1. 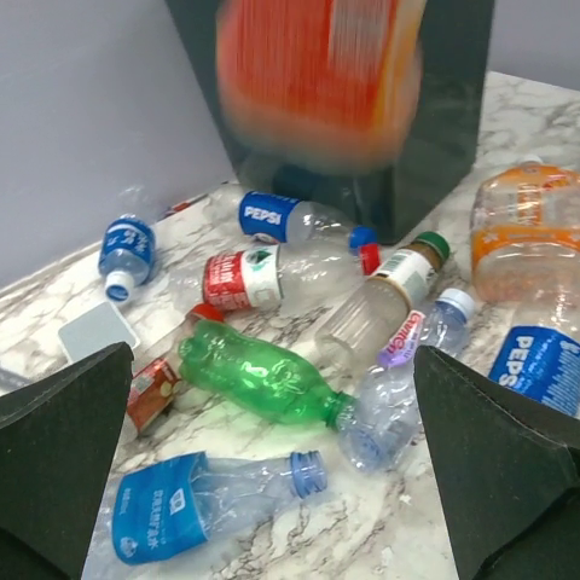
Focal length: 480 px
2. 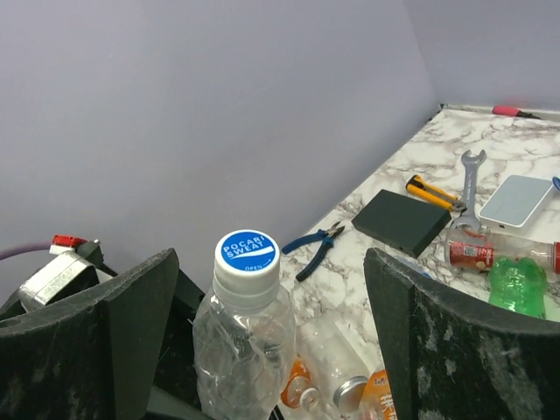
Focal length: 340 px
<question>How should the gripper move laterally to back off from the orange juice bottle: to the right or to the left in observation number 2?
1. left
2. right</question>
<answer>1. left</answer>
